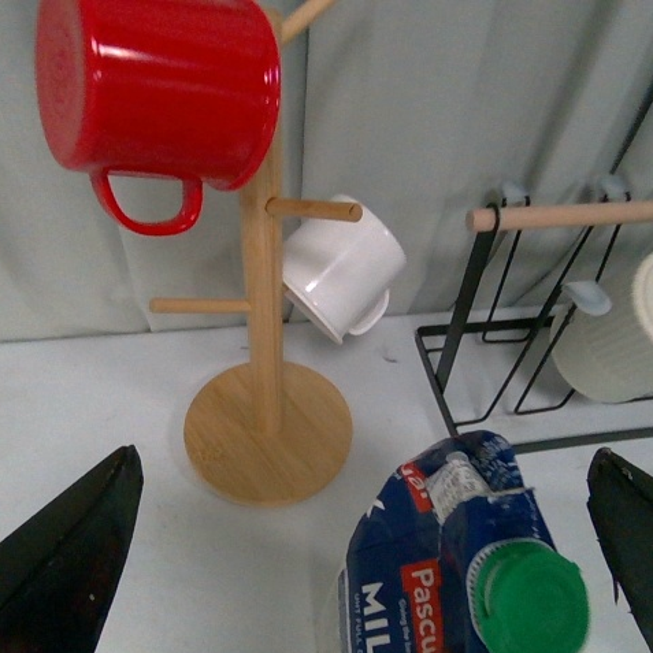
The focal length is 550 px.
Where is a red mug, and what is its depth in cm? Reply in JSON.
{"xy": [158, 88], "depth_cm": 17.8}
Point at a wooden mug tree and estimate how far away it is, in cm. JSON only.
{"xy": [267, 425], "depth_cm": 39.0}
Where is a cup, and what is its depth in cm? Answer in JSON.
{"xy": [342, 266], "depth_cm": 31.5}
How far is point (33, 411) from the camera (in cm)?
42.4
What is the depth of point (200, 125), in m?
0.192
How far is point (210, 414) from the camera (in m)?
0.412
